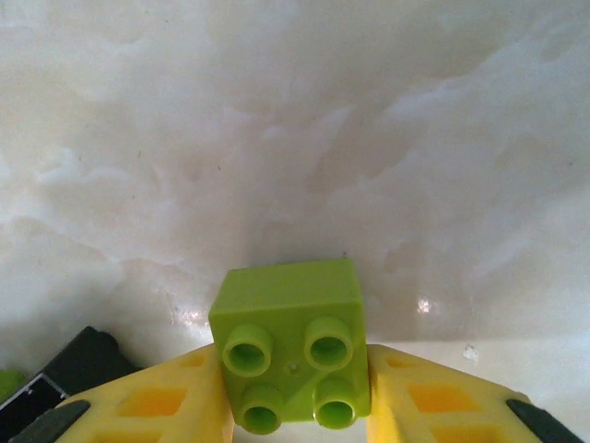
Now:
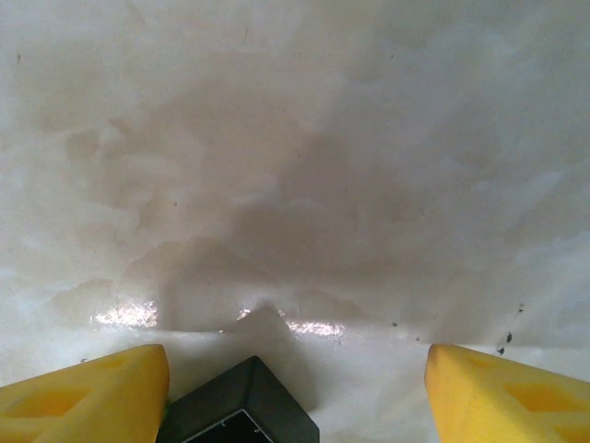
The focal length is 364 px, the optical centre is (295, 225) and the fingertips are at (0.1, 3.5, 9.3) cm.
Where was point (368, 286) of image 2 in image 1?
[188, 248]
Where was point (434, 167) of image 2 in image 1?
[218, 119]
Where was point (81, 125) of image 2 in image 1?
out of view
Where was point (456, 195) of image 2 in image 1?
[248, 144]
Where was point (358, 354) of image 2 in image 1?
[197, 327]
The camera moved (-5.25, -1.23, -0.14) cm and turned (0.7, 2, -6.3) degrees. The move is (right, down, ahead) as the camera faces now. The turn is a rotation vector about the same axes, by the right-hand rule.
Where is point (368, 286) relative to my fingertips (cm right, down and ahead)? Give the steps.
In image 1: (188, 248)
Lens distortion: small
Without the rotation = (188, 248) rotated by (-0.7, -2, 6.3) degrees = (172, 240)
Disparity in x = 172 - 368 = -196 px
Pixels from centre = 172 - 295 = -123 px
Depth = (focal length * move right - pixels from centre * move ahead) / disparity = (364 * (-5.25) - (-123) * (-0.14)) / (-196) = (-1911 - 17.22) / (-196) = -1928.22 / (-196) = 9.8 cm
Right of the camera = (x - centre x) * depth / focal length = (368 - 295) * 9.8 / 364 = 2.0 cm
Down from the camera = (y - centre y) * depth / focal length = (286 - 225) * 9.8 / 364 = 1.6 cm
Offset = (right, down, depth) - fingertips = (2.0, 1.6, 9.8) - (0.1, 3.5, 9.3) = (1.9, -1.9, 0.5) cm
Is that point where the fingertips would close? maybe
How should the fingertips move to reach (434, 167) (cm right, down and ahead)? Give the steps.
In image 1: (218, 119)
Lens distortion: small
Without the rotation = (218, 119) rotated by (-0.7, -2, 6.3) degrees = (217, 115)
Disparity in x = 217 - 434 = -217 px
Pixels from centre = 217 - 295 = -78 px
Depth = (focal length * move right - pixels from centre * move ahead) / disparity = (364 * (-5.25) - (-78) * (-0.14)) / (-217) = (-1911 - 10.92) / (-217) = -1921.92 / (-217) = 8.9 cm
Right of the camera = (x - centre x) * depth / focal length = (434 - 295) * 8.9 / 364 = 3.4 cm
Down from the camera = (y - centre y) * depth / focal length = (167 - 225) * 8.9 / 364 = -1.4 cm
Offset = (right, down, depth) - fingertips = (3.4, -1.4, 8.9) - (0.1, 3.5, 9.3) = (3.3, -4.9, -0.4) cm
Is that point where the fingertips would close? no
